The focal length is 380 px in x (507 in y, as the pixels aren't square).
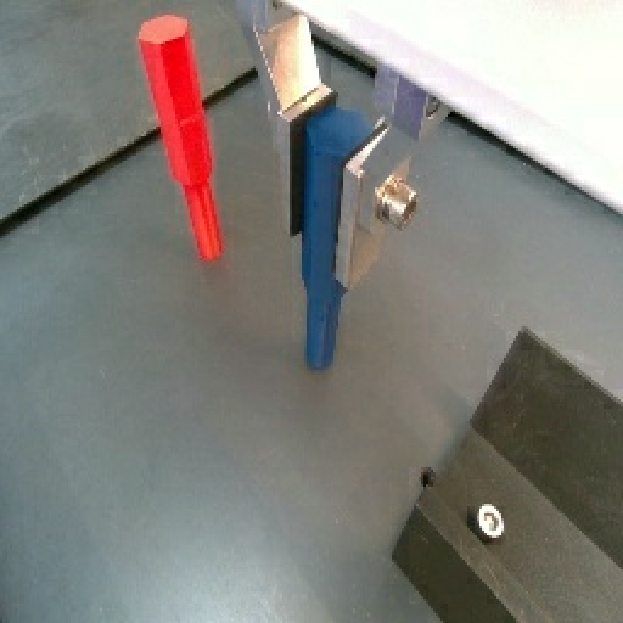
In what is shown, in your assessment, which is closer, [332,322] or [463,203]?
[332,322]

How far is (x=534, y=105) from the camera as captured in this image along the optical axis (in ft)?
0.200

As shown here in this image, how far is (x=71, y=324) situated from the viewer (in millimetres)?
215

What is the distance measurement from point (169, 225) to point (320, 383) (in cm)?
13.5

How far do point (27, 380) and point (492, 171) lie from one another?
0.311 metres

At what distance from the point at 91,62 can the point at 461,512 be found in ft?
1.045

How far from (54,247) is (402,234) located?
0.741 feet

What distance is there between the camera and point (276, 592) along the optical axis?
0.149 meters

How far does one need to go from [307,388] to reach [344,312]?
0.042 meters

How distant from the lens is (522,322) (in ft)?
0.689

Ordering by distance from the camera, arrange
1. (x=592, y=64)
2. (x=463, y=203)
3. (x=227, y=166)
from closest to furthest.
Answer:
(x=592, y=64) < (x=463, y=203) < (x=227, y=166)

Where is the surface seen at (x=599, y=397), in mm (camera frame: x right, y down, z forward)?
(115, 24, 147)

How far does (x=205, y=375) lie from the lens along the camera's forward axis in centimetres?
19.7

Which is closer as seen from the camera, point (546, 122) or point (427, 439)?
point (546, 122)

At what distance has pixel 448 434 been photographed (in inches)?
7.06

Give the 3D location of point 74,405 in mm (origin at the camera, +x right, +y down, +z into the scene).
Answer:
(-116, 34, 190)

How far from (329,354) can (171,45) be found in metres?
0.126

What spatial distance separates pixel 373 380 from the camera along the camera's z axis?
194mm

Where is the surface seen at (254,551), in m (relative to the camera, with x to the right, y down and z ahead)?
(-0.021, 0.073, 0.156)

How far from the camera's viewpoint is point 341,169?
0.127m

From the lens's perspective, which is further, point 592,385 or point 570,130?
point 592,385

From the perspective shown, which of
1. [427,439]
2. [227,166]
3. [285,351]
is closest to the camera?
[427,439]

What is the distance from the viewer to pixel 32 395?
19.3 centimetres
